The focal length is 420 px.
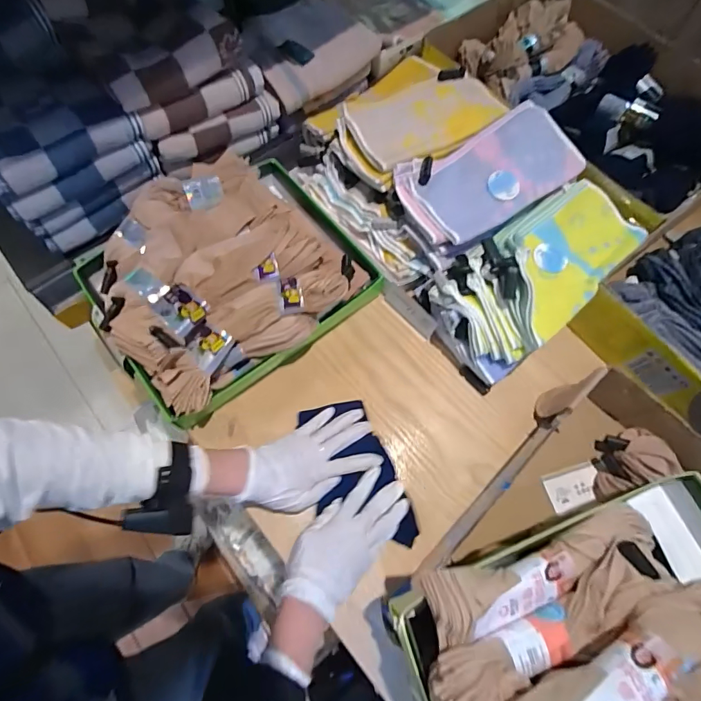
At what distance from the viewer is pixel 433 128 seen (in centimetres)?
64.5

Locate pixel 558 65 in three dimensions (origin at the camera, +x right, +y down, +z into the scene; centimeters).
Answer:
(42.2, -58.1, 88.0)

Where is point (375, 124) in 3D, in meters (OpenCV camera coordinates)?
(0.036, -0.334, 0.629)

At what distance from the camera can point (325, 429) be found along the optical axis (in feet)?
1.793

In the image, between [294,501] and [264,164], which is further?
[264,164]

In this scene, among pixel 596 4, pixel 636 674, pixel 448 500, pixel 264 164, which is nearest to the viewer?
pixel 636 674

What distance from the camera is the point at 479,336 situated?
54.3cm

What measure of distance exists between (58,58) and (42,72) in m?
0.029

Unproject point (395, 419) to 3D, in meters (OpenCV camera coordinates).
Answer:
(0.062, 0.098, 0.599)

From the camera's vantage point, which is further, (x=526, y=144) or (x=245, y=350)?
(x=526, y=144)

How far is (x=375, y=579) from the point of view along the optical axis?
511 mm

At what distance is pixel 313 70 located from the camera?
2.257 ft

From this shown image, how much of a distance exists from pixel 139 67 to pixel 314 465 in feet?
1.810

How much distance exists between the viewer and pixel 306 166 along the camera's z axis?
2.244 feet

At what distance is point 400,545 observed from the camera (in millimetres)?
526

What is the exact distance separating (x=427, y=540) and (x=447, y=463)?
0.103m

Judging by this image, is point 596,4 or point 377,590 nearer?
point 377,590

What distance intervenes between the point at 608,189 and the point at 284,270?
490 mm

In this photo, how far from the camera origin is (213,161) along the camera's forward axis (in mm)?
640

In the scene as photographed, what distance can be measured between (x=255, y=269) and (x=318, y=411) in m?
0.202

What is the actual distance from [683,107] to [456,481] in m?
0.807

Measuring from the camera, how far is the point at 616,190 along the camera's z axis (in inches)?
24.87

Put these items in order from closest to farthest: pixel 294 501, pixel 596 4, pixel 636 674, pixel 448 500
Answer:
pixel 636 674, pixel 294 501, pixel 448 500, pixel 596 4
